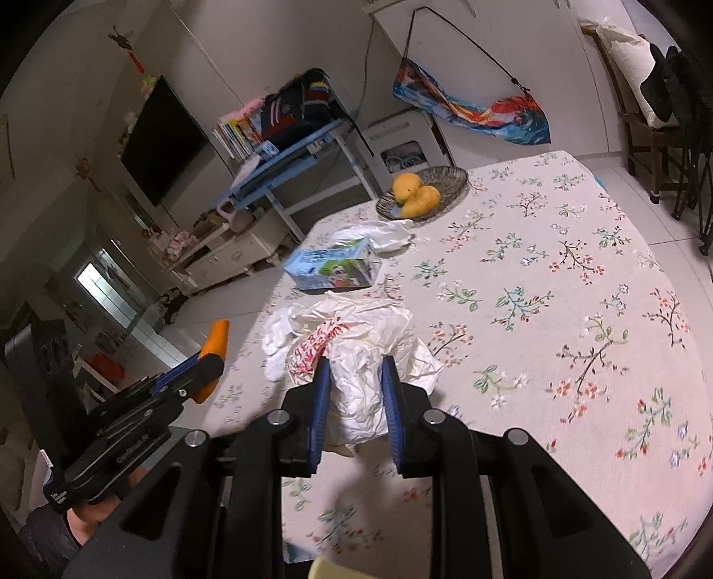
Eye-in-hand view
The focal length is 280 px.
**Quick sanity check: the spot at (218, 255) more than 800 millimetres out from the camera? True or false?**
true

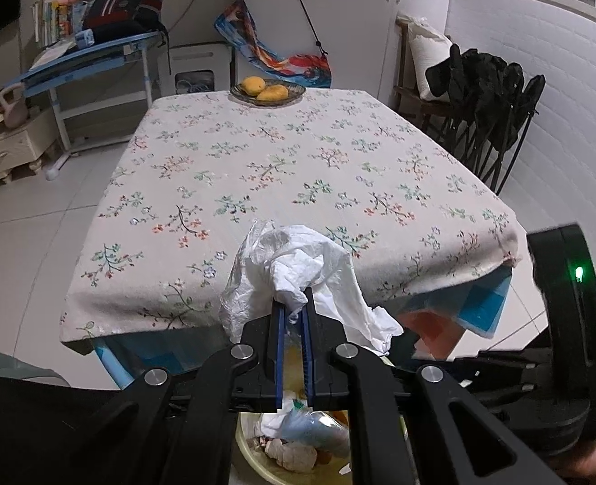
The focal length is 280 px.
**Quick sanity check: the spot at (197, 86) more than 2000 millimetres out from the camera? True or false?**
false

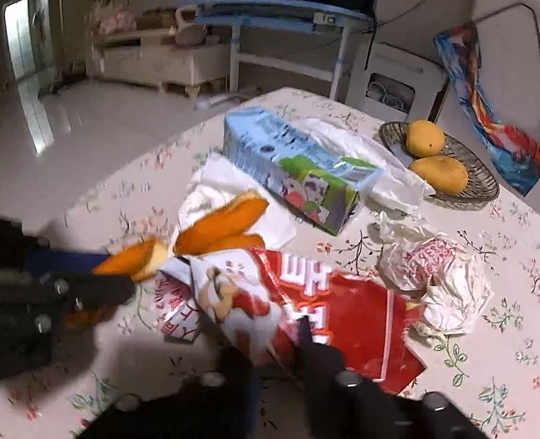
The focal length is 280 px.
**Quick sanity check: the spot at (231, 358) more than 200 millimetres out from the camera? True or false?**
false

